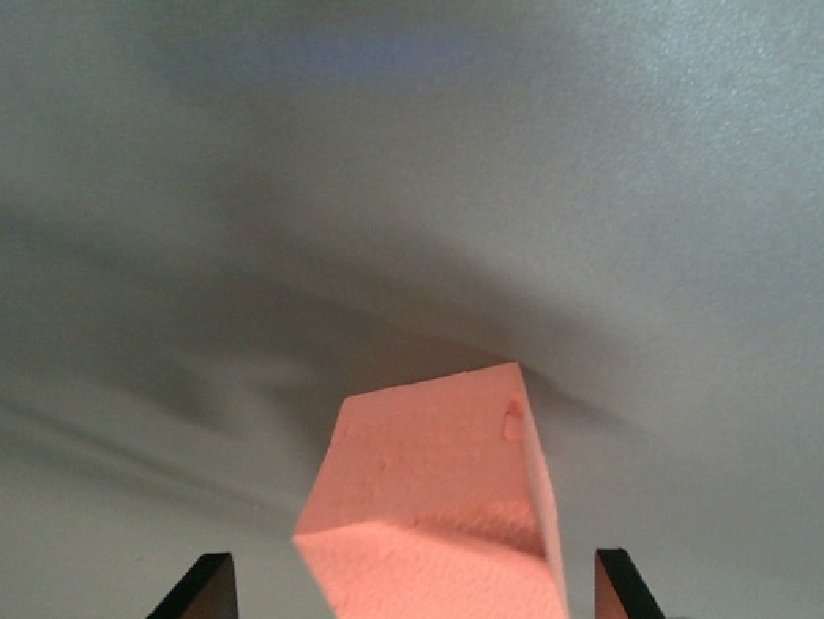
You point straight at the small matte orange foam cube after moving 4 mm to the right and 16 mm up.
